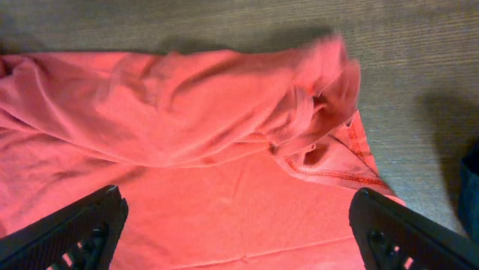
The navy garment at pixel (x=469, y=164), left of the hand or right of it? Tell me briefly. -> Right!
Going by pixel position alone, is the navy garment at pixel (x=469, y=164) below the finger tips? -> No.
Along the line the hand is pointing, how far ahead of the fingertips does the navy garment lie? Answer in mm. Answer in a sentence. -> It's 108 millimetres.
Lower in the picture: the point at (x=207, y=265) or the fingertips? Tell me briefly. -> The point at (x=207, y=265) is lower in the picture.
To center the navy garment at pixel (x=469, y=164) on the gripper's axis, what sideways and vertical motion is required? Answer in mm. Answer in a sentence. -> Move 199 millimetres right and 39 millimetres down.
